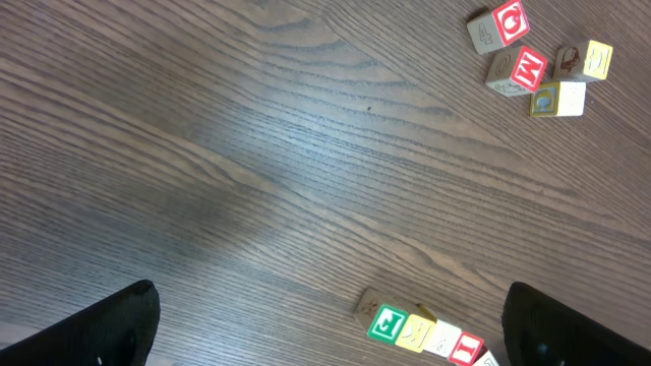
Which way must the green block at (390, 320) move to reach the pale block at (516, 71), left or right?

right

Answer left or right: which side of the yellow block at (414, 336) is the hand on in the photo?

left

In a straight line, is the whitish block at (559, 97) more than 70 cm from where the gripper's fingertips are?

No

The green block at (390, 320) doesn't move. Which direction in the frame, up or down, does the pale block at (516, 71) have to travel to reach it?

down

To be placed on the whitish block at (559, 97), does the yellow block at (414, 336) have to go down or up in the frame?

up

